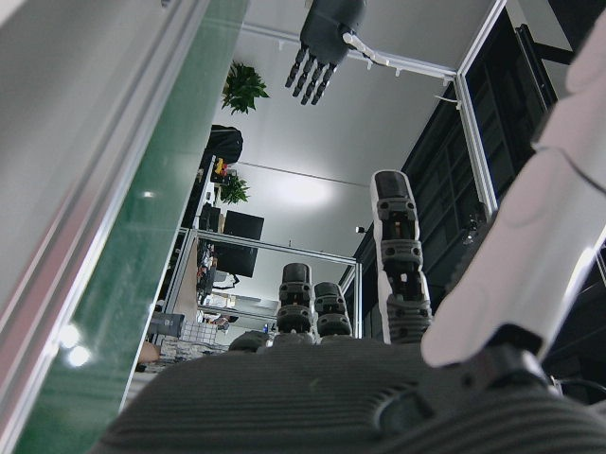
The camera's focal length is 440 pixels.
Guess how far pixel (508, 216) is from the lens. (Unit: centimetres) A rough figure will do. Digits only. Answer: 9
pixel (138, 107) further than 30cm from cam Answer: Yes
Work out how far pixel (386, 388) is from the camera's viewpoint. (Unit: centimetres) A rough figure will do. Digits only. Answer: 9
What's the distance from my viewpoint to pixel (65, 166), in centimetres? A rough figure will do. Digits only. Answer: 69
